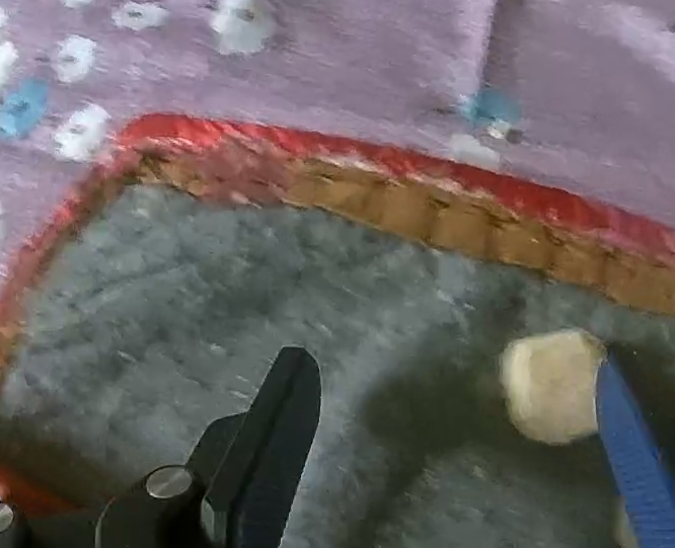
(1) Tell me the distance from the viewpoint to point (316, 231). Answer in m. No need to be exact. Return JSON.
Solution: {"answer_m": 0.15}
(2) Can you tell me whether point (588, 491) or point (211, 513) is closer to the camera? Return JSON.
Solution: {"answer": "point (211, 513)"}
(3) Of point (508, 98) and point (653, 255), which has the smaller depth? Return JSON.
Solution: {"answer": "point (653, 255)"}
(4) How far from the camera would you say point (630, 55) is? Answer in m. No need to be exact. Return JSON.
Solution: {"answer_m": 0.18}
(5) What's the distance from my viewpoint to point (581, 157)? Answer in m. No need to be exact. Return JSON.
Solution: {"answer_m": 0.17}
